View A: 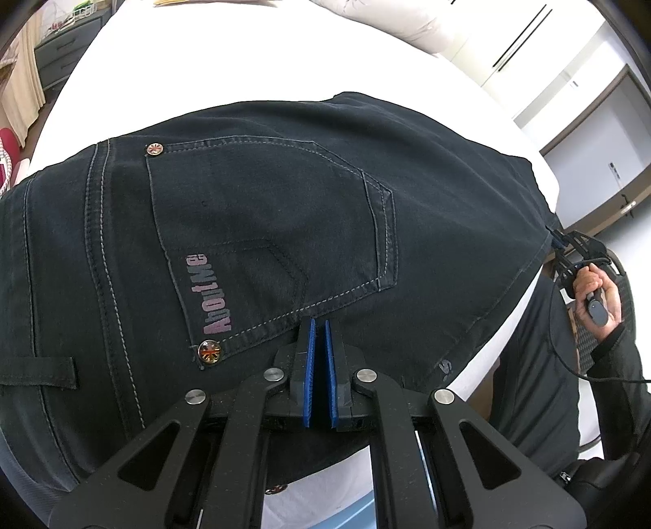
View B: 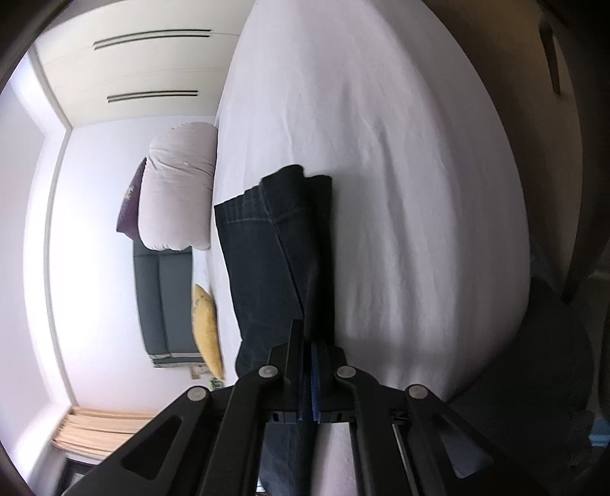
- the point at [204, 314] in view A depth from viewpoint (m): 0.113
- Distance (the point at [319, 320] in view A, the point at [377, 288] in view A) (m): 0.042
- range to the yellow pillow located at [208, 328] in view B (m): 1.035
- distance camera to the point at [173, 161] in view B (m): 0.855
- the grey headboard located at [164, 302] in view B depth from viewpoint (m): 1.800
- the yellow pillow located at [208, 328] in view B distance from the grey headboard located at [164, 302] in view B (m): 1.102
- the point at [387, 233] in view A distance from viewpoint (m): 0.161
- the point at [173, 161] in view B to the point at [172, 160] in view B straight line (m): 0.008
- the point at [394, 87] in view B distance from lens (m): 0.092
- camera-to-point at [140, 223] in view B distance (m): 0.915
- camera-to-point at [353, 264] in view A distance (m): 0.149
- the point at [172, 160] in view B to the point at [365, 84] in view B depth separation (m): 0.742
